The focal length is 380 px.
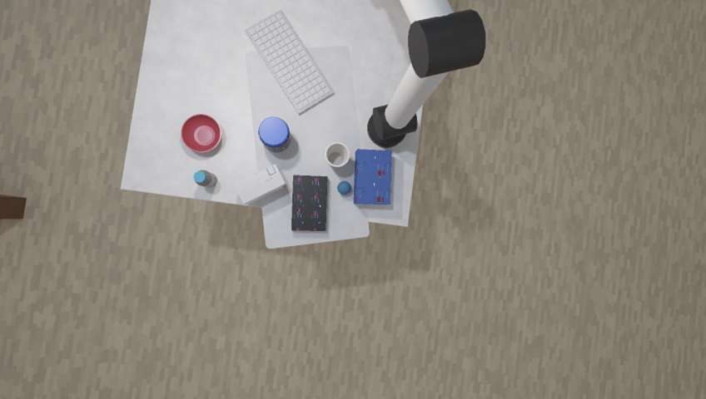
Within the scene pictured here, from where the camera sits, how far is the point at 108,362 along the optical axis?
6.401ft

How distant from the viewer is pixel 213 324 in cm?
201.8

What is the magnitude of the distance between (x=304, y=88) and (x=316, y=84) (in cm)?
4.1

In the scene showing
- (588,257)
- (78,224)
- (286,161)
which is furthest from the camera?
(588,257)

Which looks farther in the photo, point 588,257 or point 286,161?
point 588,257

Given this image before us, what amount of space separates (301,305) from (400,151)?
1.214 metres

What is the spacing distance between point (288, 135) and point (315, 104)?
0.163m

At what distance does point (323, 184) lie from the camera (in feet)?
3.774

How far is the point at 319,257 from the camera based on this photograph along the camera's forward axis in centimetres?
209.6

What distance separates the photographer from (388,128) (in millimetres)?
1049

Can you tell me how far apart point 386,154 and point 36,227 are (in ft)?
6.256

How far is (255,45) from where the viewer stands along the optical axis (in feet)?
3.783

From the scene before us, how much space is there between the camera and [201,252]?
2023 mm

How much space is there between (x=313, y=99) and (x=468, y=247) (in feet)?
4.683

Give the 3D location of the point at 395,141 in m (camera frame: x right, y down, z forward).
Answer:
(0.130, -0.179, 1.175)

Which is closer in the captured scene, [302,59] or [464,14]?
[464,14]

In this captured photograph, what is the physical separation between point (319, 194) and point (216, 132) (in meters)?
0.358

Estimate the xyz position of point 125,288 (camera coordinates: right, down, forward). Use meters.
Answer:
(-1.184, 0.465, 1.972)

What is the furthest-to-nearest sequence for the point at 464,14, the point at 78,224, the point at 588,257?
the point at 588,257 → the point at 78,224 → the point at 464,14

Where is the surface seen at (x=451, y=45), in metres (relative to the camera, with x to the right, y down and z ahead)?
(0.162, -0.254, 0.624)

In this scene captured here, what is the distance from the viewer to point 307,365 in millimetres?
2070

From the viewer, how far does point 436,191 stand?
7.179 ft

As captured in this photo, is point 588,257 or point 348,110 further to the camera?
point 588,257
